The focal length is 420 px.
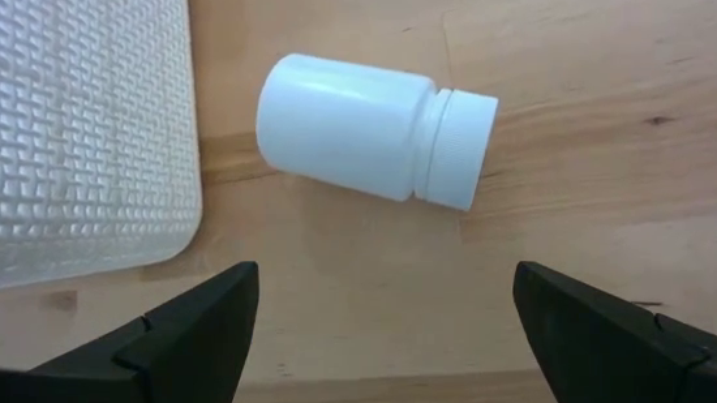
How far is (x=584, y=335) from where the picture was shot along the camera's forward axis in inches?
3.17

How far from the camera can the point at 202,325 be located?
0.07 m

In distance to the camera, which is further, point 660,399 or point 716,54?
point 716,54

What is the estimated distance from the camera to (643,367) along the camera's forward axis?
0.07 m

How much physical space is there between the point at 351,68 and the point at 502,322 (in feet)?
0.33

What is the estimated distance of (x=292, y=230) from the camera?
6.73 inches

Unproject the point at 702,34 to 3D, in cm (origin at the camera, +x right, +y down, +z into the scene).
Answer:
(11.6, -5.6, 14.3)

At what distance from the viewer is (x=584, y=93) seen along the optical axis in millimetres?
150

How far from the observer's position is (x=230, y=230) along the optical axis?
0.585ft

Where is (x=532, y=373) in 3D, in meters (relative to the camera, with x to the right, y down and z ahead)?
(0.059, 0.059, 0.142)

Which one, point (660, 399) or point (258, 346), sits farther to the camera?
point (258, 346)

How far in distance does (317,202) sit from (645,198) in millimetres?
117

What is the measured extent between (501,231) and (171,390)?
12.0 cm

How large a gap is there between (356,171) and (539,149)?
6.8 centimetres

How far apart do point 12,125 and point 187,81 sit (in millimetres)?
92

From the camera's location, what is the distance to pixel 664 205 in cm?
13.9

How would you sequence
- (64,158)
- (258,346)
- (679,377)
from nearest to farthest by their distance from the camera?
(679,377) < (64,158) < (258,346)

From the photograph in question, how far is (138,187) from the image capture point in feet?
0.47

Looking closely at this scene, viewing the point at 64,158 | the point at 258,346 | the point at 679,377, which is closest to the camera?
the point at 679,377

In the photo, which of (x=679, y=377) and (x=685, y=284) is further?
(x=685, y=284)

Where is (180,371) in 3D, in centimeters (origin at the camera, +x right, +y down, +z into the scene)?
(-2.8, 2.6, 6.4)

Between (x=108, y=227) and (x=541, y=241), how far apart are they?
0.465ft

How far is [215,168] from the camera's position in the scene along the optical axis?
0.604 ft
